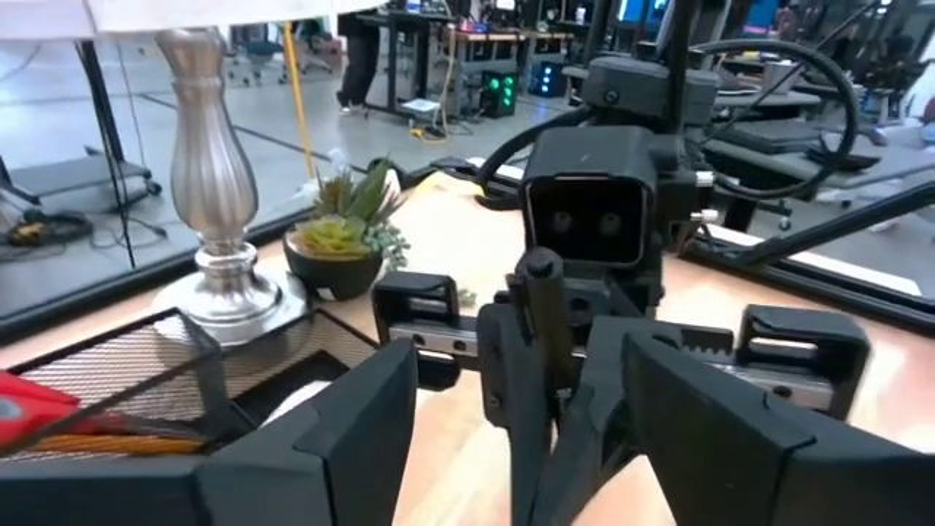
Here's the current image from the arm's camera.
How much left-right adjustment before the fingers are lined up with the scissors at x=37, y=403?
20.6 cm left, more or less.
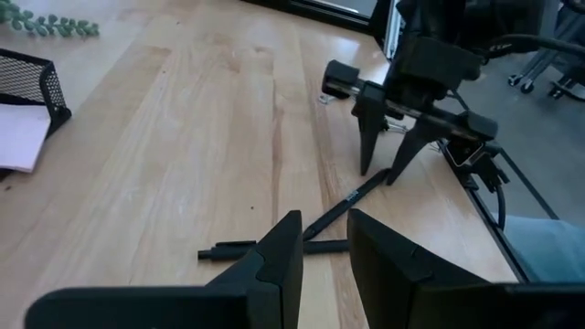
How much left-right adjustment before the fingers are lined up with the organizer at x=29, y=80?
22.9 cm left, more or less.
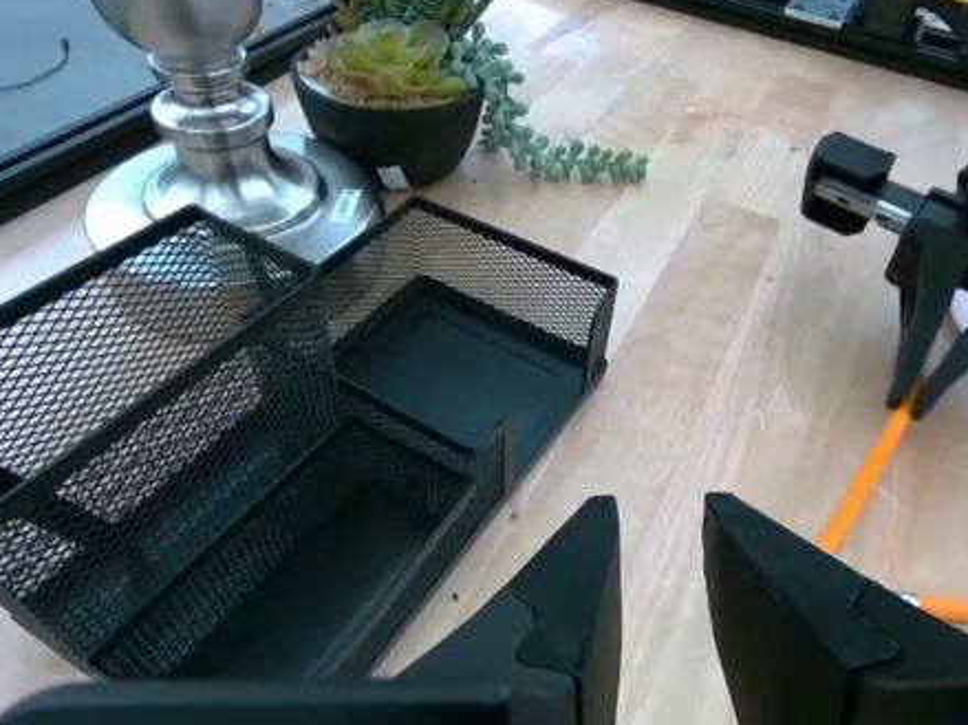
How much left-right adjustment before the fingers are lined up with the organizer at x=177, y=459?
12.1 cm left, more or less.
